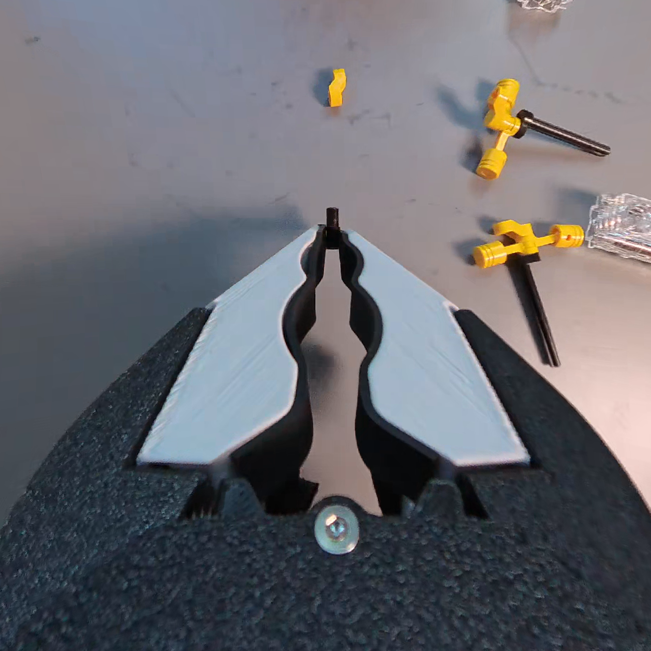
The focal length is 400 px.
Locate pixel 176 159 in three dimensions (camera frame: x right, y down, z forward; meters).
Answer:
(-0.062, -0.071, 0.159)

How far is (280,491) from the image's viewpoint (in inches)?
6.40

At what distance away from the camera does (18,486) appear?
15.8 cm

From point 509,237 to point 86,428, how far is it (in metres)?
0.162

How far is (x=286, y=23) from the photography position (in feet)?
0.525

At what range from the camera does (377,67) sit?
0.162 metres

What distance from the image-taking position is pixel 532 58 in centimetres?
16.6

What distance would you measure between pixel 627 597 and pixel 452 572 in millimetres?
23

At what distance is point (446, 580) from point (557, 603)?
1.2cm

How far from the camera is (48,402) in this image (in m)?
0.158

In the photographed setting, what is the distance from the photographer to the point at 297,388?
7.8 centimetres

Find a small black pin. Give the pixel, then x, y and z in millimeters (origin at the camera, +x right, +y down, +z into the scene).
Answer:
[332, 218], at (2, -42, 145)

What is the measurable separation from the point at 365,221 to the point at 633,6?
17.0 centimetres

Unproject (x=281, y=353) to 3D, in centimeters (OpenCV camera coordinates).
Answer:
(-0.9, 0.5, 8.5)

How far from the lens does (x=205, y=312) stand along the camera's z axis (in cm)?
9.6
